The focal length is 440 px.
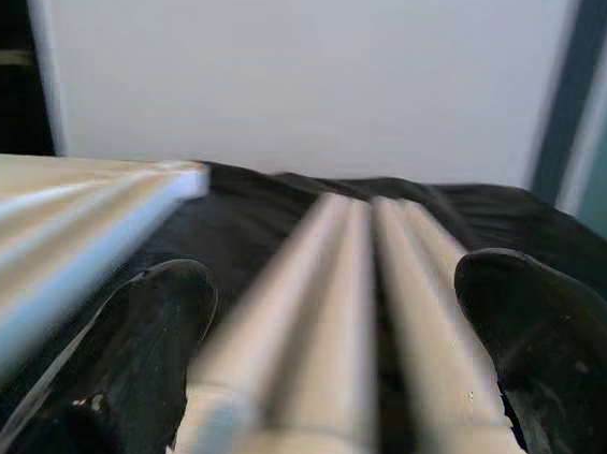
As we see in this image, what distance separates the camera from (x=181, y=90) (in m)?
0.75

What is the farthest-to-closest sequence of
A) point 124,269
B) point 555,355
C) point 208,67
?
point 208,67
point 124,269
point 555,355

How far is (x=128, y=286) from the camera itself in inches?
3.10

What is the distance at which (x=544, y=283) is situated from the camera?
0.07m

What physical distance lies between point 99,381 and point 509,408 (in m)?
0.08

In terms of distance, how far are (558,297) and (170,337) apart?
6.5 cm

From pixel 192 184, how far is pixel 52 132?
43.8 centimetres

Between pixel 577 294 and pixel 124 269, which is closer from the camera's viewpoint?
pixel 577 294

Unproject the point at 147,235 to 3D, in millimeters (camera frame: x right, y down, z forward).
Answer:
(-150, 8, 413)

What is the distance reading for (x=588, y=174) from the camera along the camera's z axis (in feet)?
2.42

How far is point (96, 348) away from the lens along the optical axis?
6.2 centimetres

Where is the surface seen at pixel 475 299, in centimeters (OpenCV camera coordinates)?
(3.8, 1.6, 9.5)

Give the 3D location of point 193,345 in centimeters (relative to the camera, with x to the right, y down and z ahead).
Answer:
(-2.3, 2.4, 8.8)

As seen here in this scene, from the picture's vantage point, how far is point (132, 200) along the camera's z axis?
0.42 m

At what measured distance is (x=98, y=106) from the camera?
0.76 m

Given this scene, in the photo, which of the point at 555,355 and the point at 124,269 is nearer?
the point at 555,355

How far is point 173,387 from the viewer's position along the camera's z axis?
75mm

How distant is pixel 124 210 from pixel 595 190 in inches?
31.52

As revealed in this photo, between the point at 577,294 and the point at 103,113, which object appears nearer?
the point at 577,294

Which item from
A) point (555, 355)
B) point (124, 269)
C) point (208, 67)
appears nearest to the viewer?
point (555, 355)

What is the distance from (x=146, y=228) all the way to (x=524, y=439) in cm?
38.6

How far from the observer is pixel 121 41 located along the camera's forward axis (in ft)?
2.40
